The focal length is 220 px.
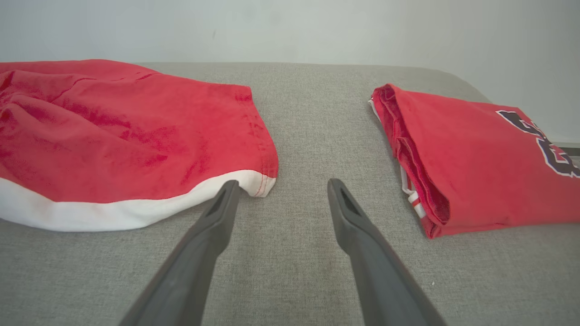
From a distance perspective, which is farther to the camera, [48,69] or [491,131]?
[48,69]

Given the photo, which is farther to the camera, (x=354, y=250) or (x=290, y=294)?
(x=290, y=294)

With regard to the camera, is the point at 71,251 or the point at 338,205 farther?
the point at 71,251

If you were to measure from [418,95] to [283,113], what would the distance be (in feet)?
0.484

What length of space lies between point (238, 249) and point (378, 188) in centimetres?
12.8

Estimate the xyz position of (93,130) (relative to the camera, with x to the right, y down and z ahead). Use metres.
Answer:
(-0.164, -0.041, 0.179)

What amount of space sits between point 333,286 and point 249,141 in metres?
0.132

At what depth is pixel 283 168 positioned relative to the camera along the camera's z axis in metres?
0.203

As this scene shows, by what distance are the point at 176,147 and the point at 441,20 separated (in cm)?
60.1

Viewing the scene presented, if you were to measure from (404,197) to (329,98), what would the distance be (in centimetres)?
16.2

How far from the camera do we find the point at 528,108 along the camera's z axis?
0.612 metres

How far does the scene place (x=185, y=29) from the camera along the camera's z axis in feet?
1.576

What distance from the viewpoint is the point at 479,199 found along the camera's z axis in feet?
0.527

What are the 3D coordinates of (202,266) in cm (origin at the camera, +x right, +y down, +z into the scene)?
(-2.8, 2.8, 7.0)

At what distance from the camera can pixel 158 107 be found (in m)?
0.214

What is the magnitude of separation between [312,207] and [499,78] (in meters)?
0.708

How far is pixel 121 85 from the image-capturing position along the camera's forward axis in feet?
0.727

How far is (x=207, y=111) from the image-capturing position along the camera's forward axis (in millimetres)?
218

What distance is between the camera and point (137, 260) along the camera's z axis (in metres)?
0.153

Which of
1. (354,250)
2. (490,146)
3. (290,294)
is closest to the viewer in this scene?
(354,250)

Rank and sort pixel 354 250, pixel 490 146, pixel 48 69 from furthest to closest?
pixel 48 69 > pixel 490 146 > pixel 354 250

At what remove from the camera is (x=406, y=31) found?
0.483 meters

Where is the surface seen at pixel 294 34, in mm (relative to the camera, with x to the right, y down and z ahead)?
(10, -323, 489)
